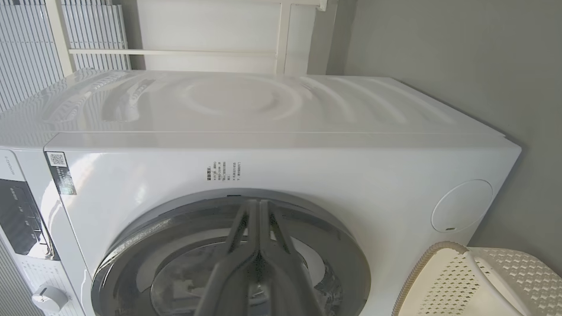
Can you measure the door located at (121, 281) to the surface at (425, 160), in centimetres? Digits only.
51
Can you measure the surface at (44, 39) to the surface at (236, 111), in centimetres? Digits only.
120
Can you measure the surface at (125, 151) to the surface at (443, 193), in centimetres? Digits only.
49
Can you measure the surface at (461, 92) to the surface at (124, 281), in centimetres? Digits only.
74
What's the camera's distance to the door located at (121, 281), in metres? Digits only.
0.42
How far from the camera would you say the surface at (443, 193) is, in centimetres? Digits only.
50
